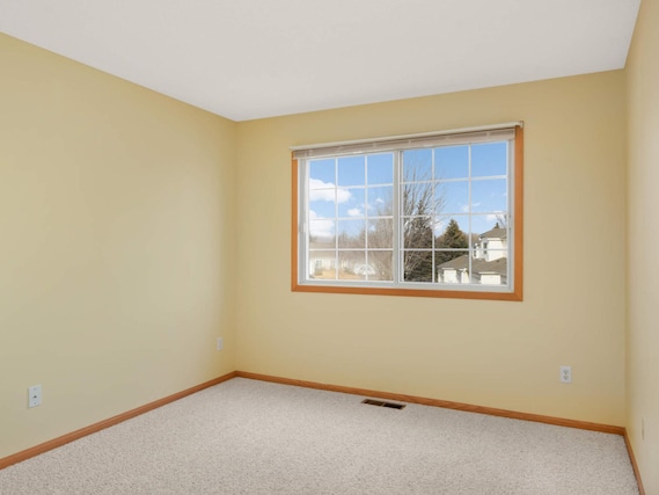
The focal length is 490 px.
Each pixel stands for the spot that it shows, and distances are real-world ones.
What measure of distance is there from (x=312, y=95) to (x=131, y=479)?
2893 millimetres

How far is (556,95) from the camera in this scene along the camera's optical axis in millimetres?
3440

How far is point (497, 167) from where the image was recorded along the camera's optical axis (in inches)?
146

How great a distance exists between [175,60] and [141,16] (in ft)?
1.93

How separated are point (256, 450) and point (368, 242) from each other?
1943 mm

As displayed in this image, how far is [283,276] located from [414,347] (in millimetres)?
1327

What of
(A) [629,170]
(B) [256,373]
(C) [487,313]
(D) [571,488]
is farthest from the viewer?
(B) [256,373]

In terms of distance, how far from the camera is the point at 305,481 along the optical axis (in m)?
2.53

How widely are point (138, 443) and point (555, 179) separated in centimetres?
327

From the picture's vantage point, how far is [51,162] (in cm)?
293

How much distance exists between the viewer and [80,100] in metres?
3.11

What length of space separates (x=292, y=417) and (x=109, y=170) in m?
2.16

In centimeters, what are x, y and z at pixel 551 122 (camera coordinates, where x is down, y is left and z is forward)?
(-88, -155, 345)

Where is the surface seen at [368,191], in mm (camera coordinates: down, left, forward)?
(-476, -335, 4179)

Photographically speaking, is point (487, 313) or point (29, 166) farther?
point (487, 313)

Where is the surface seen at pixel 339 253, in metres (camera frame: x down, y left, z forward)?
(0.05, -0.09, 4.32)

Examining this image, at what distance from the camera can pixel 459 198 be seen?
382cm

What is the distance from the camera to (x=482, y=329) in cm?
365

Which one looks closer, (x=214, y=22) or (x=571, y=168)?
(x=214, y=22)

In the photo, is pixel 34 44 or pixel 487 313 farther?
pixel 487 313

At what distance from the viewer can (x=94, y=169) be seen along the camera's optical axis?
3.22 m

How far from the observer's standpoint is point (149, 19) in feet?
8.34

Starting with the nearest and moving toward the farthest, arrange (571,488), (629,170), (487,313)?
(571,488) < (629,170) < (487,313)
